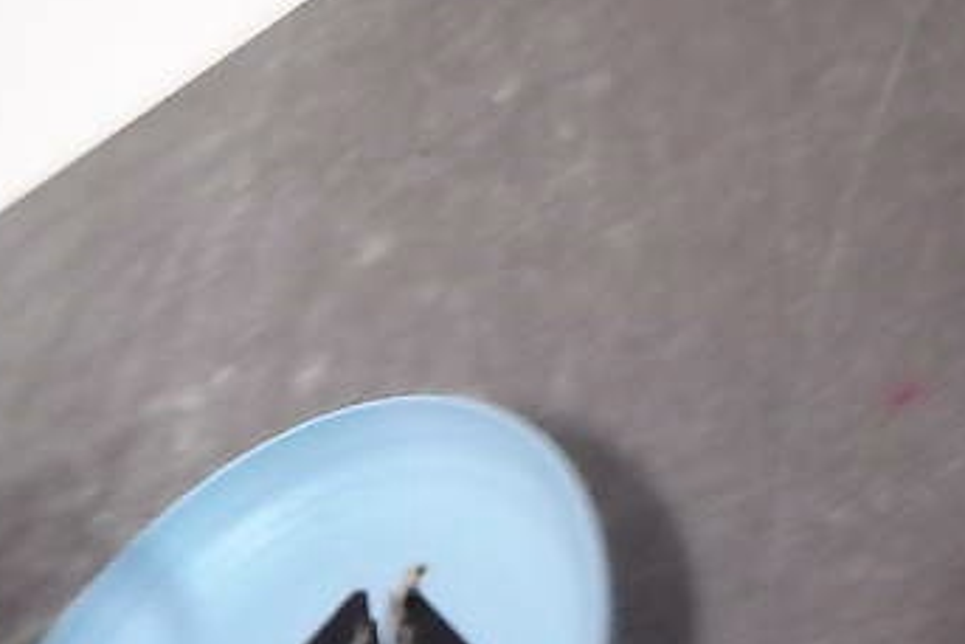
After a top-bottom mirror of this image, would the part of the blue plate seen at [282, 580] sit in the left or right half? Left
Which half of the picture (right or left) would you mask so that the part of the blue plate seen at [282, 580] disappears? Left
